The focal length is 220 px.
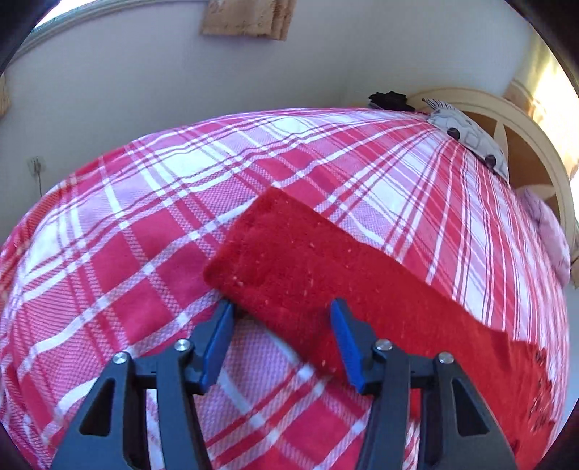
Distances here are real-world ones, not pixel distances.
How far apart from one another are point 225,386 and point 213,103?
43.83 inches

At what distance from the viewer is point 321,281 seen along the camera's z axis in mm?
127

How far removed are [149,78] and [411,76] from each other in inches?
64.96

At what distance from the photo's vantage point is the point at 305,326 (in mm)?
111

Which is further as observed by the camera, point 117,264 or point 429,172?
point 429,172

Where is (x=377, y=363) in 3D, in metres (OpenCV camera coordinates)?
(0.035, 0.043, 0.068)

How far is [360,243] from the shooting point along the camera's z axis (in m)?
0.16

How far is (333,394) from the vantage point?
0.323 feet

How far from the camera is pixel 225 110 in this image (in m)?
0.93

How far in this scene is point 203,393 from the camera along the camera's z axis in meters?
0.06

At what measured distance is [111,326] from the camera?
88mm

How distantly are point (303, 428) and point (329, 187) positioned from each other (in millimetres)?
192

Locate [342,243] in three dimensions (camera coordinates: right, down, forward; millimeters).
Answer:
(41, -2, 150)

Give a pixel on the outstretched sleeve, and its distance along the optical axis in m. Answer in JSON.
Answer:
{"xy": [290, 260], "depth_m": 0.127}

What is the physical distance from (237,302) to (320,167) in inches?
6.60

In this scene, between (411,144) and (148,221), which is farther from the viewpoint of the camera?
(411,144)

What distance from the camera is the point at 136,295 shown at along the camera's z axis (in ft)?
0.34

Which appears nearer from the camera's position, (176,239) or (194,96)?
(176,239)
